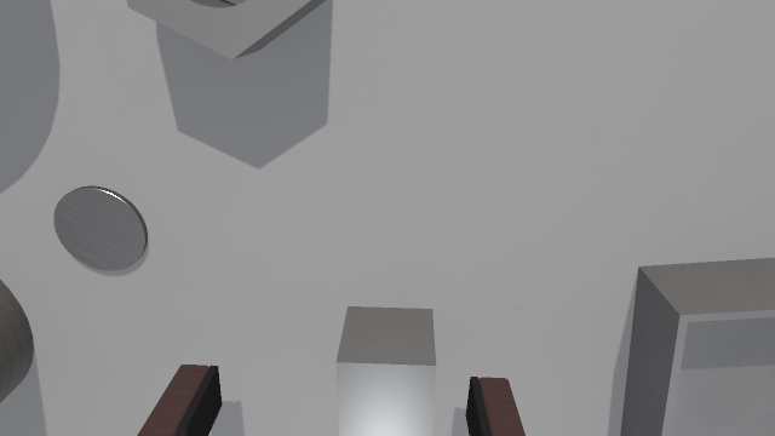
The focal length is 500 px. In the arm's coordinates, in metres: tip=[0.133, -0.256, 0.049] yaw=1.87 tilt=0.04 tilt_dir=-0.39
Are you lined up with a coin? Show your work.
Coin: pixel (101, 228)
Where the gripper would land: (351, 347)
Gap right in the image ≈ -0.071 m
Gap up in the image ≈ 0.039 m
Image right, in the arm's axes = (cos(yaw), sin(yaw)) = (cos(1.87), sin(1.87)) = (-0.295, 0.956)
Image up, in the arm's axes = (-sin(yaw), cos(yaw)) = (-0.956, -0.295)
Move = gap right * image right + gap up * image up = -0.071 * (-0.295, 0.956) + 0.039 * (-0.956, -0.295) = (-0.016, -0.079) m
Target = tip + move = (0.133, -0.256) + (-0.016, -0.079) = (0.117, -0.335) m
Length of the move = sqrt((-0.016)^2 + (-0.079)^2) = 0.081 m
Lined up (within 0.02 m)? 0.081 >= 0.02, so no
